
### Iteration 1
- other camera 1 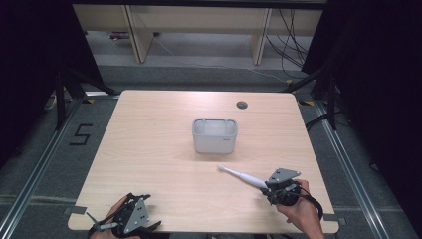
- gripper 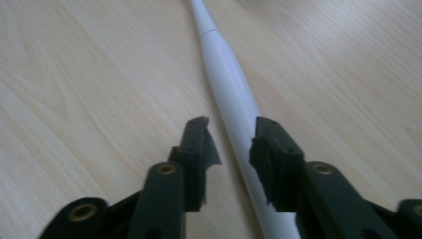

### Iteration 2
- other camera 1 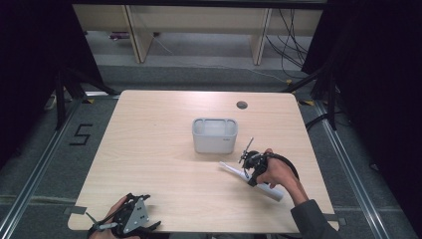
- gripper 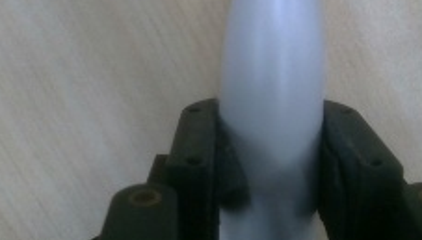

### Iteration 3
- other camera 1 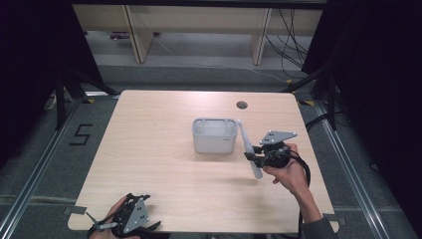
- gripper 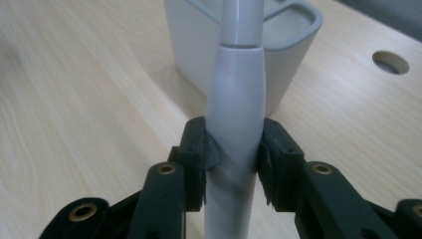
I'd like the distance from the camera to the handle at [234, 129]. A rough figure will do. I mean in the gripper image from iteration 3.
3 in
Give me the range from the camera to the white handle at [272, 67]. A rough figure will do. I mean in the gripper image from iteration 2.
3 in
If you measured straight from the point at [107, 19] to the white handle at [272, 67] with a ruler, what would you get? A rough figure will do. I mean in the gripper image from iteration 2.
2 in
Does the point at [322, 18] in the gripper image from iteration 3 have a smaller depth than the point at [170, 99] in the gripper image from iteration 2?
No
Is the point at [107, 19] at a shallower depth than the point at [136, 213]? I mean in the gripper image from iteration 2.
No
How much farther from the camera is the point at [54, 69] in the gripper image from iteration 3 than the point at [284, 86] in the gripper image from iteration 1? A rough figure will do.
4 in
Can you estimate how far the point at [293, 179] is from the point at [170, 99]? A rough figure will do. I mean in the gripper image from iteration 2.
2 in
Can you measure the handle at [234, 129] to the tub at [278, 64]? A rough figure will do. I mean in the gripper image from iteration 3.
4 in
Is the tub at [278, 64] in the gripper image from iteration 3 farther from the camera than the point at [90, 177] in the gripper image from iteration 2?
Yes
